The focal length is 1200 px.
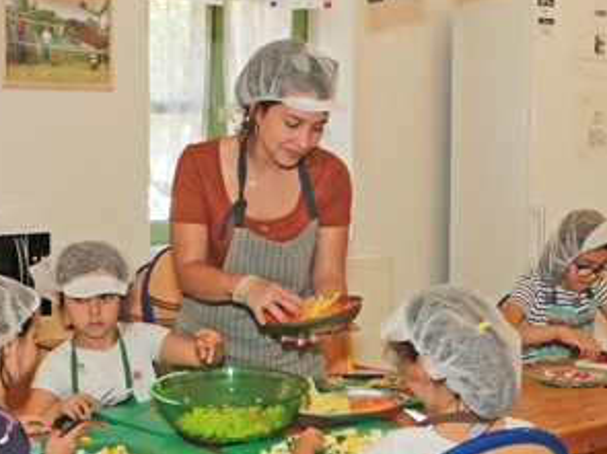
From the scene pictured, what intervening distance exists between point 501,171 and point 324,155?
2.18m

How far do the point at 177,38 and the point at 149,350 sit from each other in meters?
2.18

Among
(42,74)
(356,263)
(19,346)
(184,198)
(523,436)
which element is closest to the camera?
(523,436)

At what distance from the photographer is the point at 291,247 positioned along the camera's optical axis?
291 cm

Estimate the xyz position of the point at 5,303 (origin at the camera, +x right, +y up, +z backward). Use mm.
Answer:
(-541, -139, -2277)

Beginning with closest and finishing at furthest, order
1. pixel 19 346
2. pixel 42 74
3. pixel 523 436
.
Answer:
pixel 523 436 < pixel 19 346 < pixel 42 74

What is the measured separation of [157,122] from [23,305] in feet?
8.61

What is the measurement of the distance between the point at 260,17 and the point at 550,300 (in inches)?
76.4

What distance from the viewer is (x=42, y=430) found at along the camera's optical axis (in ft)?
7.84

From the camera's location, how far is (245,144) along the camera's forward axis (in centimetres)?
293

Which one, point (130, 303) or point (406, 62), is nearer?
point (130, 303)

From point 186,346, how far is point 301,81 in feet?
2.27

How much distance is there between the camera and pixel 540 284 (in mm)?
3769

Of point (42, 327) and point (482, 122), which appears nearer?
point (42, 327)

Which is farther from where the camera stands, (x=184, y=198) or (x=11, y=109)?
(x=11, y=109)

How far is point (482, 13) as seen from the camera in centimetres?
510

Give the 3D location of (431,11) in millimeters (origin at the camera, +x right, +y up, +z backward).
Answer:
(566, 962, -5329)

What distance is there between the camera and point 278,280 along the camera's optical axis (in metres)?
2.92

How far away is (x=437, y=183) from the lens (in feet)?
17.9

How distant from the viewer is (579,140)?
5.00 metres

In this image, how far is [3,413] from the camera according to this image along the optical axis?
2.14 m

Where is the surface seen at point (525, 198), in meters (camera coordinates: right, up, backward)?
(0.92, 0.12, -4.95)

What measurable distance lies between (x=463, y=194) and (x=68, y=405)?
2.97 m
